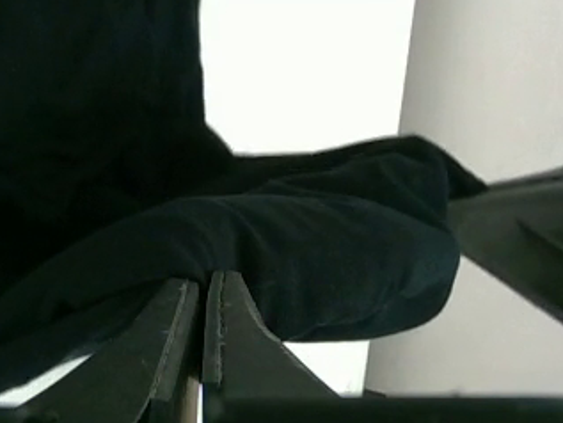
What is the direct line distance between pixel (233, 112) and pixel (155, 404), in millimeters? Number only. 358
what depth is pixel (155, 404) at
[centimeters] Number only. 7.7
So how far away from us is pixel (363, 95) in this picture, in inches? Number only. 25.3
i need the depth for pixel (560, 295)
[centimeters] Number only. 28.4
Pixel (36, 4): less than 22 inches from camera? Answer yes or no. Yes
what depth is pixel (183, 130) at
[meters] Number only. 0.360
